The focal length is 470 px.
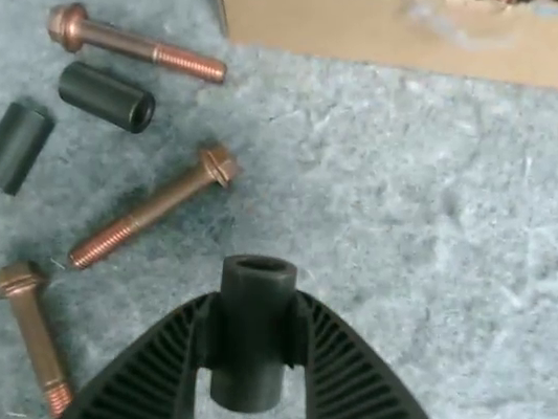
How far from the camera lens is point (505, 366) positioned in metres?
0.183

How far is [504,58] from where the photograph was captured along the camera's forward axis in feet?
0.634

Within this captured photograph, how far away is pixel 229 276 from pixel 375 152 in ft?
0.343

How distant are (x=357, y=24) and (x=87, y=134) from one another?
0.391 ft

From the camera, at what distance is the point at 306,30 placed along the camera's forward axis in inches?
7.64

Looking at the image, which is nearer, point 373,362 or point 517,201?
point 373,362

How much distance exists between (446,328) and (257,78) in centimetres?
13.1

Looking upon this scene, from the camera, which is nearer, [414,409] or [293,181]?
[414,409]

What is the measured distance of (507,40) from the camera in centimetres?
18.1

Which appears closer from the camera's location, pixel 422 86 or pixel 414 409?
pixel 414 409

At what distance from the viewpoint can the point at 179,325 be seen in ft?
0.370

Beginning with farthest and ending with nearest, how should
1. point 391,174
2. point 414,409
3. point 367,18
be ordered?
point 391,174
point 367,18
point 414,409

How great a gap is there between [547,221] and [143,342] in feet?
0.556

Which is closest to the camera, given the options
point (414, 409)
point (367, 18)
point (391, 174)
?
point (414, 409)

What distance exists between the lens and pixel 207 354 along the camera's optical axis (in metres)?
0.119

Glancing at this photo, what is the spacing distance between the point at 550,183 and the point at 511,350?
0.234 ft

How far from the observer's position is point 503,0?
0.204 meters

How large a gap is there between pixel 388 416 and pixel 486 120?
158 millimetres

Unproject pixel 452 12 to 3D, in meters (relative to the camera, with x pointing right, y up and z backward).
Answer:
(0.061, 0.070, -0.169)

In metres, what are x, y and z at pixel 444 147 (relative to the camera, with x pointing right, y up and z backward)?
(0.070, 0.027, -0.202)

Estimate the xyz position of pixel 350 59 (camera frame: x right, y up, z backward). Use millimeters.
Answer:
(31, 66, -210)

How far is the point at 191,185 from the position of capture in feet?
0.622

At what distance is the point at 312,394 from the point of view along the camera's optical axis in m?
0.091
